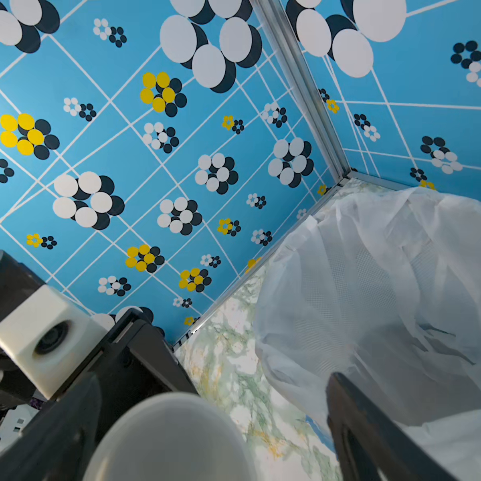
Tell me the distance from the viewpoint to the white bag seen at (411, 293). around 36.8 cm
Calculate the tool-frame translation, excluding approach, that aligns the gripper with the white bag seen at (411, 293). 27.8 cm right, then 14.3 cm down
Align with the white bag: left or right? right
